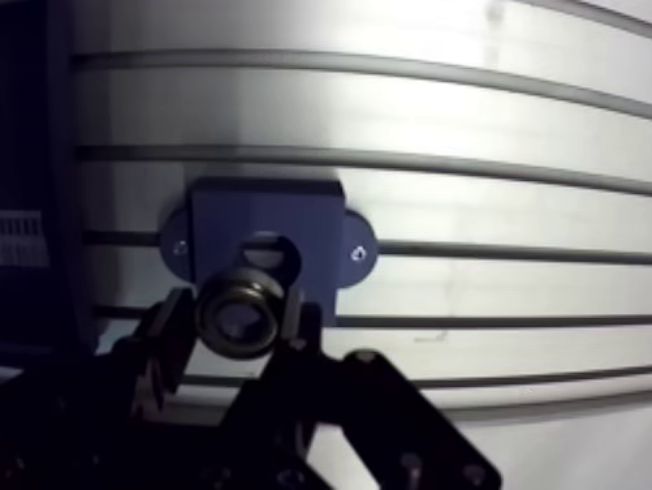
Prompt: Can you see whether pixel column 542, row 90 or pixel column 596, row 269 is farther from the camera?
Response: pixel column 596, row 269

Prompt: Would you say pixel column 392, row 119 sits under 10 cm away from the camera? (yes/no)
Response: no

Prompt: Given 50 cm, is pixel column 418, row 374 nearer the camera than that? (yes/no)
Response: yes

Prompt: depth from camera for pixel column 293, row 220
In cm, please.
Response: about 24.3 cm

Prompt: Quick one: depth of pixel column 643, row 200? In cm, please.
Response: about 27.7 cm

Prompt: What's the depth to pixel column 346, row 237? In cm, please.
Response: about 26.5 cm

